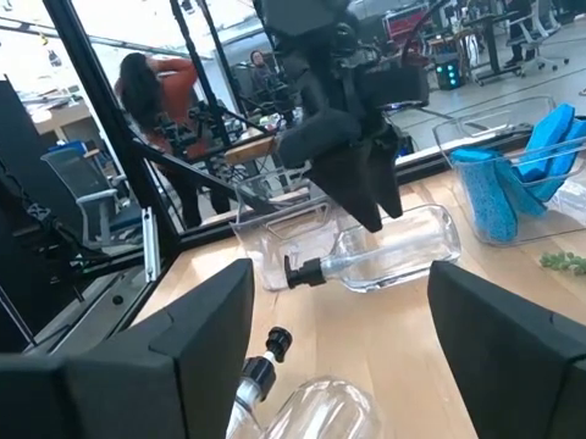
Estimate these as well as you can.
Q: Depth ordering question: point x=298, y=33 in front of point x=93, y=96 relative to the camera?
A: Yes.
Q: Depth ordering question: point x=169, y=177 in front of point x=482, y=18 relative to the camera?
A: Yes.
Q: Depth ordering question: point x=506, y=328 in front of point x=414, y=294 relative to the camera?
A: Yes.
Q: How far back from the lens is point x=536, y=385 in cm?
A: 6.4 cm.
Q: Point x=414, y=294 is how far from point x=169, y=177 in cm?
A: 59.0 cm.
Q: How far is point x=506, y=328 from point x=536, y=385 in cm?
A: 1.1 cm.
